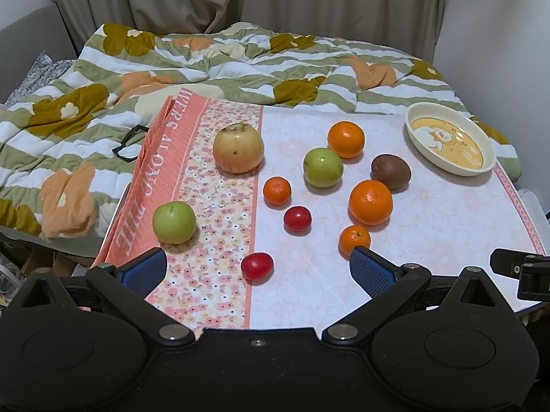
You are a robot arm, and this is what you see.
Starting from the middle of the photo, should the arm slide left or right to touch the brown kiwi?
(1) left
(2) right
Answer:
2
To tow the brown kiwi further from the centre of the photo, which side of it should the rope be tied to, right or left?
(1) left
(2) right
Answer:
2
